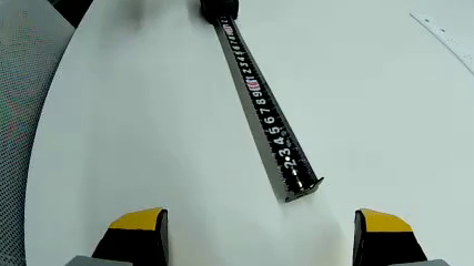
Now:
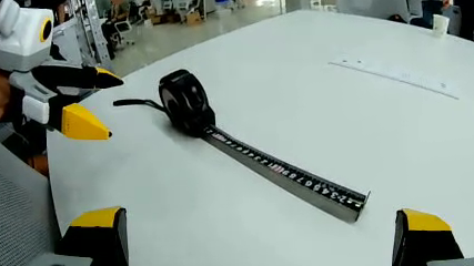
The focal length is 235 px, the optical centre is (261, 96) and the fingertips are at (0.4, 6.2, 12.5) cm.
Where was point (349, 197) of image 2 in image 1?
[298, 167]
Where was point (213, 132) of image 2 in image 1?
[227, 23]
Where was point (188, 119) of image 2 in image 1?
[206, 0]
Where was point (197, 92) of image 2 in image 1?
out of view
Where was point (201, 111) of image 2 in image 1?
out of view
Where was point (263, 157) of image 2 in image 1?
[250, 67]
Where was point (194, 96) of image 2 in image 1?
out of view
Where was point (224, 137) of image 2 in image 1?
[232, 32]
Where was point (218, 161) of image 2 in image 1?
[211, 51]
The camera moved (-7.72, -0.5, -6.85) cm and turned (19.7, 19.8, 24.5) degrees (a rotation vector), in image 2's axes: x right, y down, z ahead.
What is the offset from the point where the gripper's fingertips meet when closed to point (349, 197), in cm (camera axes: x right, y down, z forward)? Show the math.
In image 1: (298, 167)
Lens distortion: too large to triangulate
Depth ≈ 19.6 cm
Right of the camera ≈ 8.2 cm
Down from the camera ≈ 9.5 cm
From the fingertips = (right, down, depth) - fingertips = (8.2, 9.5, 19.6) - (0.4, 6.2, 12.5) = (7.8, 3.3, 7.1) cm
Between the fingers? no
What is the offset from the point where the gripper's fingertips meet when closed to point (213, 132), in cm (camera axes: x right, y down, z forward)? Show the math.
In image 1: (227, 23)
Lens distortion: small
With the camera's turn undone = (227, 23) rotated by (-19.7, -19.8, -24.5) degrees = (127, 142)
Parallax in x = 127 - 213 = -86 px
Pixels from centre = 127 - 261 = -134 px
Depth = (focal length × move right - pixels from centre × move ahead) / parallax = (235 × (-7.72) - (-134) × (-6.85)) / (-86) = (-1814.2 - 917.9) / (-86) = -2732.1 / (-86) = 31.8 cm
Right of the camera = (x - centre x) × depth / focal length = (213 - 261) × 31.8 / 235 = -6.5 cm
Down from the camera = (y - centre y) × depth / focal length = (132 - 96) × 31.8 / 235 = 4.9 cm
From the fingertips = (right, down, depth) - fingertips = (-6.5, 4.9, 31.8) - (0.4, 6.2, 12.5) = (-6.9, -1.3, 19.3) cm
Between the fingers? no
